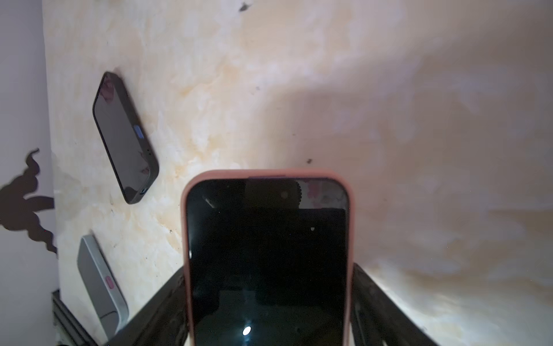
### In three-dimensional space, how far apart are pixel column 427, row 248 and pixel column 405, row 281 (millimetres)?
20 mm

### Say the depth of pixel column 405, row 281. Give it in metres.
0.100 m

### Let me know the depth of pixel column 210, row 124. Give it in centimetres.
17.0 cm

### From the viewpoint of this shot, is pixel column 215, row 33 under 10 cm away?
No

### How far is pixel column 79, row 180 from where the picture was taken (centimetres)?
34.3 cm

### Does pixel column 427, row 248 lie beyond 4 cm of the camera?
Yes

